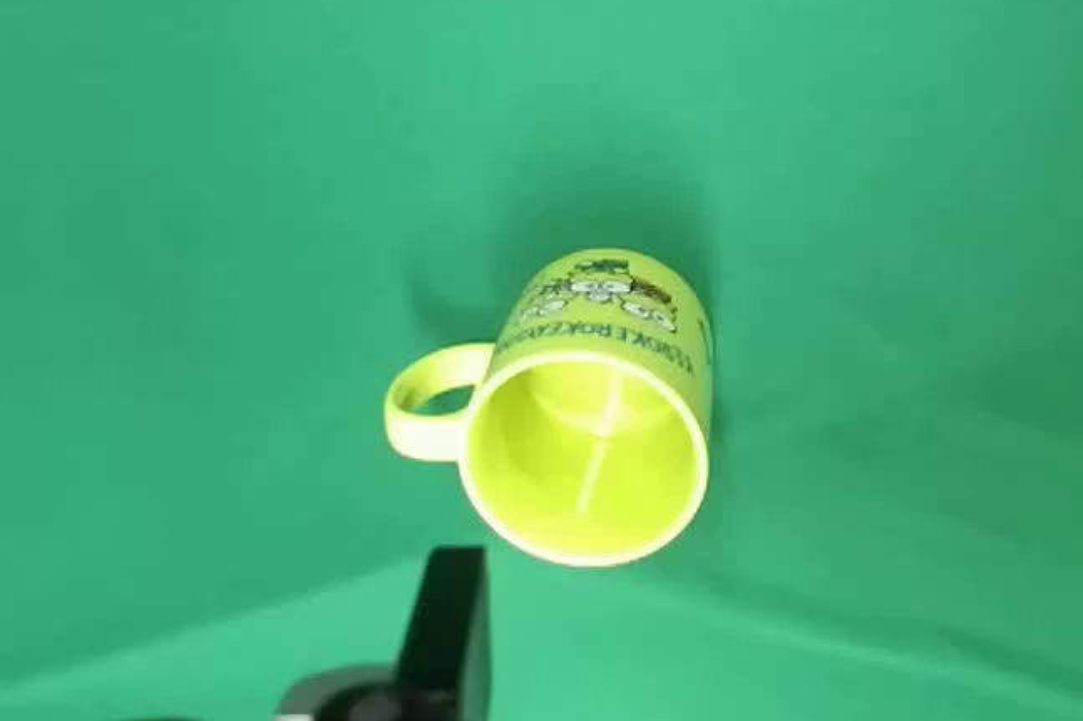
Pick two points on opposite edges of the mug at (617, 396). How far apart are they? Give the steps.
True size ≈ 11.1 cm
Edges: (471, 503), (709, 329)
Size in pixels = √((709 − 471)² + (503 − 329)²) = 295 px
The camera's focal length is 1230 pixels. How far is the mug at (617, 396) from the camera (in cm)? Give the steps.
Distance from the camera = focal length × true size ÷ size in pixels = 1230 × 11.1 ÷ 295 = 46.3 cm
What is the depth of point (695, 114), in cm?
45.0
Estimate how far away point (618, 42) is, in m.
0.44
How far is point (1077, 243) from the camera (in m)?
0.46
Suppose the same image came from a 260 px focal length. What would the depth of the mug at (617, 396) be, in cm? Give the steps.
Distance from the camera = focal length × true size ÷ size in pixels = 260 × 11.1 ÷ 295 = 9.8 cm
